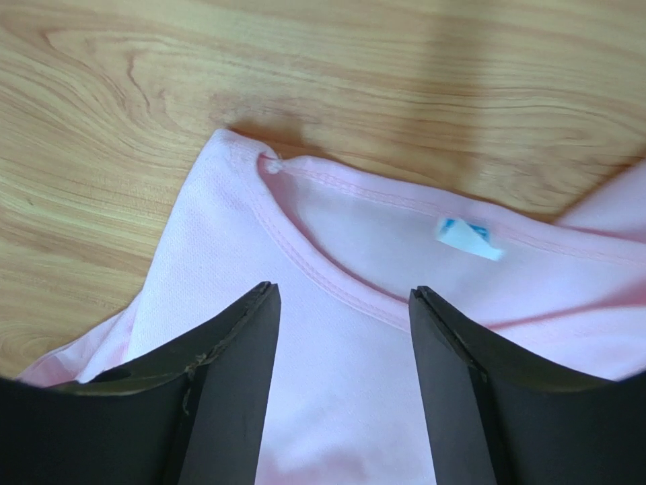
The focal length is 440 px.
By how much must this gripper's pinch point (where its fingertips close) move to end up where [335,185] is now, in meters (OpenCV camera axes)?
(-0.001, -0.042, 0.044)

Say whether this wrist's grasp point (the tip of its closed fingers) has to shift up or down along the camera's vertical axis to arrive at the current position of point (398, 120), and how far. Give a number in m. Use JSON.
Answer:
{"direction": "up", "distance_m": 0.067}

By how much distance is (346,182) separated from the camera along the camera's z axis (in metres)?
0.193

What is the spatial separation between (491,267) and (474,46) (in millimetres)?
95

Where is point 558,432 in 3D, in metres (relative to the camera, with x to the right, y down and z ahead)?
(0.027, 0.022, 0.048)

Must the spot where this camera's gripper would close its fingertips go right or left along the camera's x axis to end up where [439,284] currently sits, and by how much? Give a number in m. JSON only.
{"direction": "right", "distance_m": 0.050}

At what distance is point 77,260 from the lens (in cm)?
25.1

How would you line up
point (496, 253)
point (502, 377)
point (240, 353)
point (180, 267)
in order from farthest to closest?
point (180, 267)
point (496, 253)
point (240, 353)
point (502, 377)

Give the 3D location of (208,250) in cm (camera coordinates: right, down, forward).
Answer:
(-5.9, 0.4, 22.6)

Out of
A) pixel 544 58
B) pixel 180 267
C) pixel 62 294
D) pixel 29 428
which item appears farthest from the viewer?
pixel 62 294

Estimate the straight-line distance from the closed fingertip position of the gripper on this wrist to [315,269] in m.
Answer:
0.067

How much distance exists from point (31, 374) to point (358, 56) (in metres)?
0.301

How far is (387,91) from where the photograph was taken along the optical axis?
174 millimetres

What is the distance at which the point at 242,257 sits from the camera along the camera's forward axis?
0.224 m

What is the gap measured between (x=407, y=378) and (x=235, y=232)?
0.122 m

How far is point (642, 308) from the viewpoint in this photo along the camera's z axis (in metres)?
0.189

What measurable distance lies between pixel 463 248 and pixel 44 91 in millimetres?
208

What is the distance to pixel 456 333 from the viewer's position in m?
0.095

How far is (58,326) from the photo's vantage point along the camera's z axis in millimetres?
280

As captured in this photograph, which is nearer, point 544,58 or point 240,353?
point 240,353

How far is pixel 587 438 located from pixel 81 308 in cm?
28.4

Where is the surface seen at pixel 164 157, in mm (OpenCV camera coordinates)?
(-75, -40, 210)

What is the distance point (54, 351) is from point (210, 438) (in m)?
0.264

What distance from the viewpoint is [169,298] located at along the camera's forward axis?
24.4 cm

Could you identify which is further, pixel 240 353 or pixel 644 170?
pixel 644 170

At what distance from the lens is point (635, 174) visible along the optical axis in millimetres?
166

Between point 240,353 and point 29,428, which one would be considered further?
point 240,353
